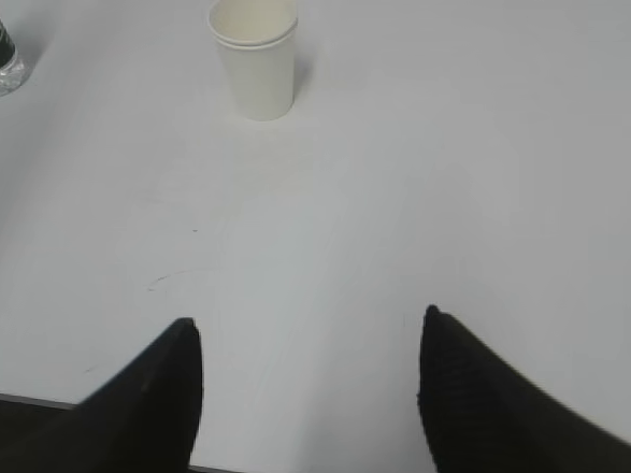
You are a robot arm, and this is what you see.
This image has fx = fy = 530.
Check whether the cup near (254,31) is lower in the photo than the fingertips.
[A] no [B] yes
A

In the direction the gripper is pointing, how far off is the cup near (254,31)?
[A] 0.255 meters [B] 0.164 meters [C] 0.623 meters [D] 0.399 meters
D

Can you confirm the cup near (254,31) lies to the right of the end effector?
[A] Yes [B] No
B

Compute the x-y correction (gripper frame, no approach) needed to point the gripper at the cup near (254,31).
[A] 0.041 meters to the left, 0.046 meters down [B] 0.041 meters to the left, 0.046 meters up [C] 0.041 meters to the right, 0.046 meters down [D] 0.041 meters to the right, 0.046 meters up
B

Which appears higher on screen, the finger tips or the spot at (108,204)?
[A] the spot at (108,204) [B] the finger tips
A

